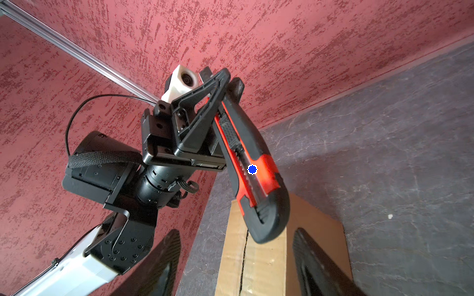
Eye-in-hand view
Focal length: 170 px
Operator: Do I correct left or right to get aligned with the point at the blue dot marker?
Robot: right
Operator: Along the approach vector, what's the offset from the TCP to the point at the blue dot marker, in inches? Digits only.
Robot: 1.5
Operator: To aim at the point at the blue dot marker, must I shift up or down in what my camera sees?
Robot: up
